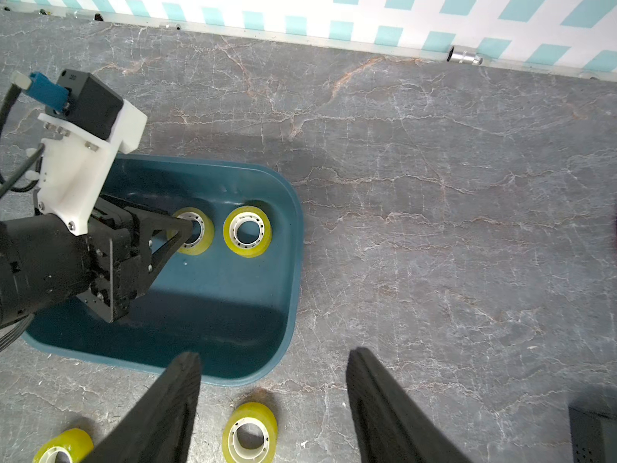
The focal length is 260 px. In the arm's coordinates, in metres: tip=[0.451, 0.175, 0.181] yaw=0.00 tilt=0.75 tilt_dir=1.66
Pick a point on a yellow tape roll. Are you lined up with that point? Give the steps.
Yellow tape roll: at (252, 413)
Going straight down, the gripper lands at: (286, 340)
Gap right in the image ≈ -0.034 m
Gap up in the image ≈ -0.063 m
Image right, in the arm's axes = (cos(yaw), sin(yaw)) = (cos(0.00), sin(0.00)) = (1.000, 0.000)
Image up, in the arm's axes = (-sin(yaw), cos(yaw)) = (0.000, 1.000)
Move = gap right × image right + gap up × image up = -0.034 × (1.000, 0.000) + (-0.063) × (0.000, 1.000) = (-0.034, -0.063) m
Target = tip + move = (0.451, 0.175) + (-0.034, -0.063) = (0.417, 0.112) m
Length of the move = √((-0.034)² + (-0.063)²) = 0.072 m
Lined up (within 0.02 m)? 0.072 ≥ 0.02, so no
